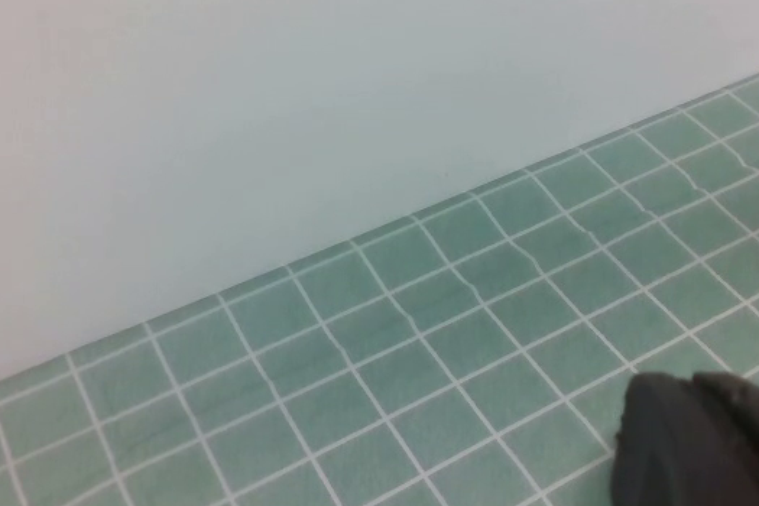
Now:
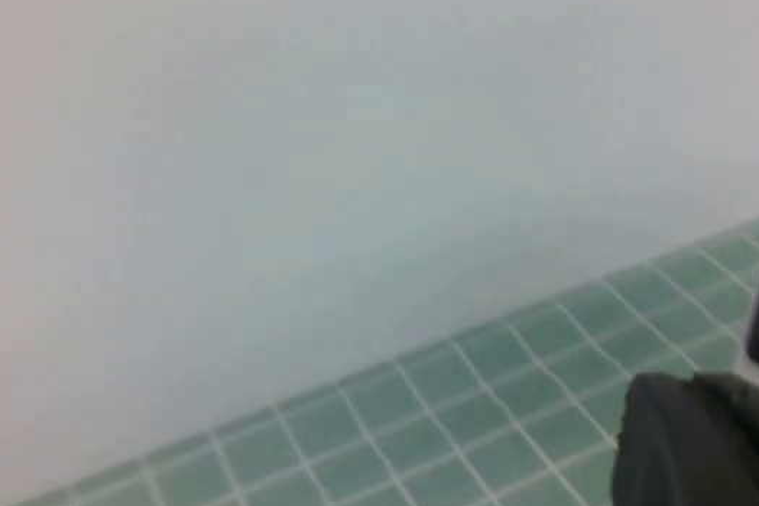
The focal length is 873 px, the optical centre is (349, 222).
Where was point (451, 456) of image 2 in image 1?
[412, 342]
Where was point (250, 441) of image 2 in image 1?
[190, 332]
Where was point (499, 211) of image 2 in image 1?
[467, 69]
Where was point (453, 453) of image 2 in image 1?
[413, 338]
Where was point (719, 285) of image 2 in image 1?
[704, 149]
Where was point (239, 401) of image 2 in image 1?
[175, 289]
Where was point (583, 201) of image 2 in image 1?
[562, 56]
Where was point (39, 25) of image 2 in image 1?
out of view
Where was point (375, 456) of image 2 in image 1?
[329, 344]
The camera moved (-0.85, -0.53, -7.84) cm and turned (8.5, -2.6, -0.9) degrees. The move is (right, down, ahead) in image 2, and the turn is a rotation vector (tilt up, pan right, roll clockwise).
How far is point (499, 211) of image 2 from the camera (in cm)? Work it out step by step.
Same point in image 1: (467, 69)
Lens distortion: small
Corrected for the turn = (467, 69) rotated by (-8.5, 2.6, 0.9) degrees = (507, 202)
Parallax in y = 202 − 211 = -9 px, too small to triangulate
Depth ≈ 63.3 cm
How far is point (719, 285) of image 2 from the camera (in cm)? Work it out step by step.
Same point in image 1: (704, 149)
Lens distortion: small
Corrected for the turn = (704, 149) rotated by (-8.5, 2.6, 0.9) degrees = (751, 285)
Parallax in x = 751 − 719 = 32 px
Pixels from centre = 751 − 349 = 402 px
Depth = (focal length × move right − pixels from centre × move ahead) ÷ parallax = (873 × (-0.85) − 402 × (-7.84)) ÷ 32 = (-742.05 − (-3151.68)) ÷ 32 = 2409.63 ÷ 32 = 75.3 cm
